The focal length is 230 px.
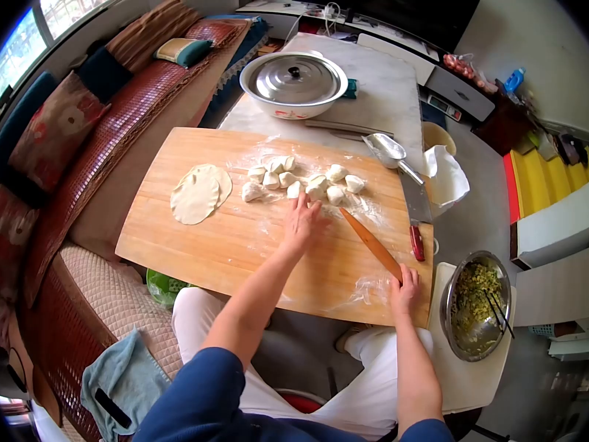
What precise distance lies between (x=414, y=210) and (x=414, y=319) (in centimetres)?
31.5

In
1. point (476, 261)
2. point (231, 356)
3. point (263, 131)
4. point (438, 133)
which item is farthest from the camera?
point (438, 133)

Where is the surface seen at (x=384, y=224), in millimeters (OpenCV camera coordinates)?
(254, 9, 606)

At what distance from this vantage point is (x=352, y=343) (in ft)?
2.33

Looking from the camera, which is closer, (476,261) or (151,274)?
(476,261)

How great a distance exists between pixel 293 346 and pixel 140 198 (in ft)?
2.72

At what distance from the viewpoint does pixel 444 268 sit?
595 millimetres

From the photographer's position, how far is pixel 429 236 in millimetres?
594

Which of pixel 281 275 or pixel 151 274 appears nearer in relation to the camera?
pixel 281 275

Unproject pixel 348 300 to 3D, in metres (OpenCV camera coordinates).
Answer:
(0.134, 0.195, 0.523)

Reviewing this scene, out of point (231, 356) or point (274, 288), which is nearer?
point (231, 356)

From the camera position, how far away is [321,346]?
0.87 m

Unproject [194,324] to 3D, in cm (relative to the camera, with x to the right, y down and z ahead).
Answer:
(-22.6, 23.0, 43.5)

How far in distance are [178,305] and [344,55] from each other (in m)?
1.31

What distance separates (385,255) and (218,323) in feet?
1.35

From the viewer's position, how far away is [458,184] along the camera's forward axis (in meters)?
0.72

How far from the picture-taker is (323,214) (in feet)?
1.91

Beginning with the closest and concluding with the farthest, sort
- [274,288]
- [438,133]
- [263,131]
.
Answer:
1. [274,288]
2. [263,131]
3. [438,133]

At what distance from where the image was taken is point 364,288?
536 millimetres

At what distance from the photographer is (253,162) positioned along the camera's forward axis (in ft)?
2.16

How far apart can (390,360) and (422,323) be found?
16.3 centimetres

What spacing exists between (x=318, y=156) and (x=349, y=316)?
470 mm

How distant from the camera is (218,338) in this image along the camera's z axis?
286 mm
